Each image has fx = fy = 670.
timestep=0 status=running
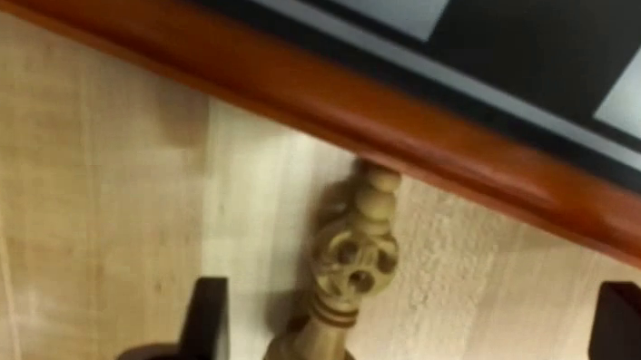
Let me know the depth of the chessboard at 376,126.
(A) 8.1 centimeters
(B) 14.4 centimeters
B
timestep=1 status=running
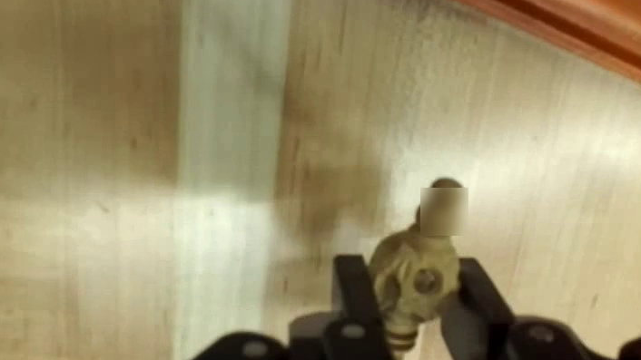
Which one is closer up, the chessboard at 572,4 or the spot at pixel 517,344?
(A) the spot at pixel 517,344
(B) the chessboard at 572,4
A
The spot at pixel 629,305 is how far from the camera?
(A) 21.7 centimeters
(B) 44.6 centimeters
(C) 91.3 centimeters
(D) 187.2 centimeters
A
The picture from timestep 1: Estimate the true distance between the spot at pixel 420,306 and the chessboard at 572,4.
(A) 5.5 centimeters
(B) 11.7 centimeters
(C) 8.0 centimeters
C
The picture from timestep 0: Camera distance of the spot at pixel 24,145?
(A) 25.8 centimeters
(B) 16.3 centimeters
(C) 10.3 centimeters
B
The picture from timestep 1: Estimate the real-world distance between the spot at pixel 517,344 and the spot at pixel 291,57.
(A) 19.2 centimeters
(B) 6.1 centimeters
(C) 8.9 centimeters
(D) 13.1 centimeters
C
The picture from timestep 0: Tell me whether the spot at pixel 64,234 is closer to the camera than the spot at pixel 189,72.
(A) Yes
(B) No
B
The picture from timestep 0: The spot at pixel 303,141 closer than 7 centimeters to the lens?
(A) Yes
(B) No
B
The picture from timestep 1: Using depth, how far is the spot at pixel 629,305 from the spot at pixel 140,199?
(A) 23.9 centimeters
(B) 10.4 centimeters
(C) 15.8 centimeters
C
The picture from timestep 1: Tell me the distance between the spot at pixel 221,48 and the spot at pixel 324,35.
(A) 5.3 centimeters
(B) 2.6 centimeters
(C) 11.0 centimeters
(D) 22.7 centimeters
B
